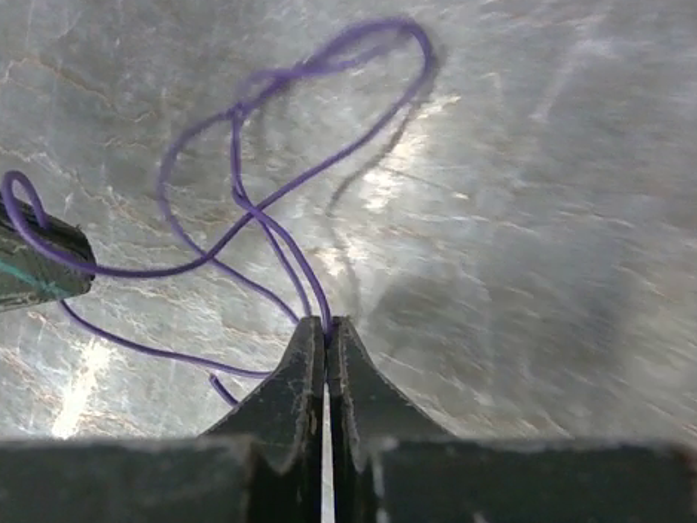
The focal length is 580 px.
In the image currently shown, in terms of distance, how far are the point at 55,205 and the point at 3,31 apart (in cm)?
6.8

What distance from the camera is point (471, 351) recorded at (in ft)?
0.533

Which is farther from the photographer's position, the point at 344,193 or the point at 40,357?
the point at 40,357

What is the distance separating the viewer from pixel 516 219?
15.3cm

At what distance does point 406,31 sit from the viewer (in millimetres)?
158

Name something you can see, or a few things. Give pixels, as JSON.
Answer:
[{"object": "cable", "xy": [308, 85]}]

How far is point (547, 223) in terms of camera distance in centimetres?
15.1

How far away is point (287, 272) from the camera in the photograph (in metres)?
0.181

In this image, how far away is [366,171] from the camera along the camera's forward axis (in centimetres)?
16.7

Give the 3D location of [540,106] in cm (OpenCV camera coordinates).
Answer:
(4.8, -3.9, 14.8)

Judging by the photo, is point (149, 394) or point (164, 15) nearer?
point (164, 15)

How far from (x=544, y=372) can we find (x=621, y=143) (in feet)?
0.202

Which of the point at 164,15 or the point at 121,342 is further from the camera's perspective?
the point at 121,342

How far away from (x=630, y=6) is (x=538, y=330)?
8.2 centimetres

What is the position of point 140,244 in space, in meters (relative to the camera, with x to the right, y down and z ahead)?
(-0.073, -0.006, 0.201)

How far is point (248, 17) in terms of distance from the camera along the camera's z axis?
17.5cm

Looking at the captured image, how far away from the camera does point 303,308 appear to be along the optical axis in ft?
0.592

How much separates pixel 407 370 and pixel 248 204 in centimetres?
7.1
